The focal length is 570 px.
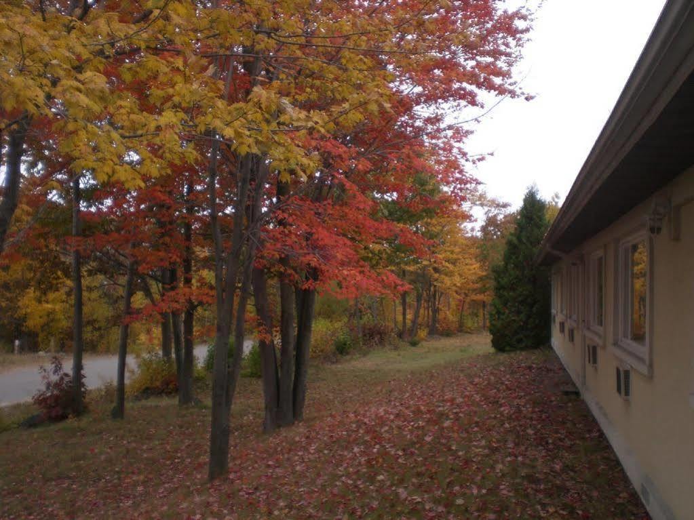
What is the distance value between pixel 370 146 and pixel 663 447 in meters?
7.13

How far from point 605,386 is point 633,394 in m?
1.77

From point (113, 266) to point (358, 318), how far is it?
1466cm

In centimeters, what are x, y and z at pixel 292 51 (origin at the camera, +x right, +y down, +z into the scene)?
(-75, -284, 783)

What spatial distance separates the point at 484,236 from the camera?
3984cm

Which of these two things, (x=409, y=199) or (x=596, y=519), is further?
(x=409, y=199)

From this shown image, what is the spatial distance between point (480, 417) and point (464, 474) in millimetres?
2239

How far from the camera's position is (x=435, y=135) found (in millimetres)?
10266

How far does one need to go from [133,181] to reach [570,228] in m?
5.41

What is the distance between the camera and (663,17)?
2146 millimetres

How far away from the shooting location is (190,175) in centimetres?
1101

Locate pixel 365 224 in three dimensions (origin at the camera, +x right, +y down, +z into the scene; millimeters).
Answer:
(324, -614, 9797)

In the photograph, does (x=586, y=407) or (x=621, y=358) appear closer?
(x=621, y=358)

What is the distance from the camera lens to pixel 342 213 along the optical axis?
31.9 ft

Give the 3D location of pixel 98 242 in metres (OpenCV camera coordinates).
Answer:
(-4.95, -0.35, 11.44)

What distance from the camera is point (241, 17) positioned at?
6504 mm

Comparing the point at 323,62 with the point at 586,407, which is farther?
the point at 586,407

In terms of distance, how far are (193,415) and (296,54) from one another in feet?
31.4

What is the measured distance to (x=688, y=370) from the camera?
3.81 meters

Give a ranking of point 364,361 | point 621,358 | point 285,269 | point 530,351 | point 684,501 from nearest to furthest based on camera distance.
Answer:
point 684,501
point 621,358
point 285,269
point 530,351
point 364,361

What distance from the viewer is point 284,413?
11.4m

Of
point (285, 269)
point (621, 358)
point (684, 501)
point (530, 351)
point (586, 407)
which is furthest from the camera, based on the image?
point (530, 351)

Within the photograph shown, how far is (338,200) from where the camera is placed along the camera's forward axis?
11359mm
